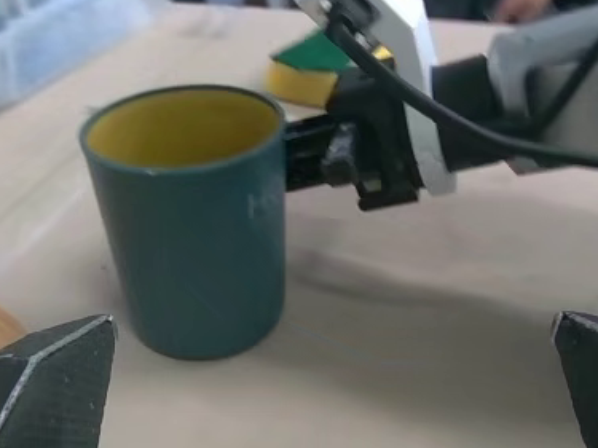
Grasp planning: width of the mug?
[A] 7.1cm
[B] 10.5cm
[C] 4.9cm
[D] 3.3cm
[A]
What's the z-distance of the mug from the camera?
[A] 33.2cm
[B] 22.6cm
[B]
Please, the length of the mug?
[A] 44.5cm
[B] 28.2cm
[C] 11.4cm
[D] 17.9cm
[C]
